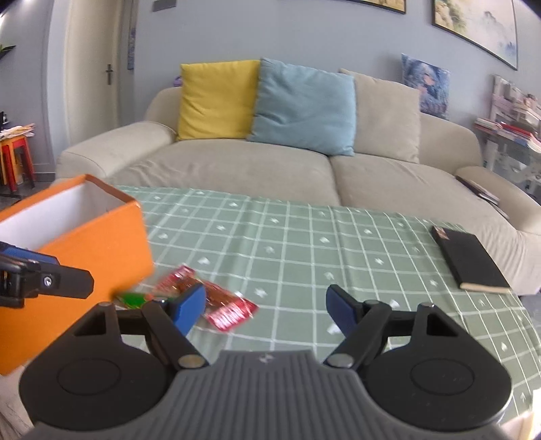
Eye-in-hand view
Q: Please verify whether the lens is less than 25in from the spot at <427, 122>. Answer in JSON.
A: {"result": false}
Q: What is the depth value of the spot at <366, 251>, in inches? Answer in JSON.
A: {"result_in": 16.5}
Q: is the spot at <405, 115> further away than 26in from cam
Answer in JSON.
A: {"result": true}
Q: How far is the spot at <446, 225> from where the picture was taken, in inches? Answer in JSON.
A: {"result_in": 21.1}
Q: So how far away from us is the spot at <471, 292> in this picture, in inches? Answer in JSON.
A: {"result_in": 12.8}
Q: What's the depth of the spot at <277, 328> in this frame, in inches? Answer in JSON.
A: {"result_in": 11.0}
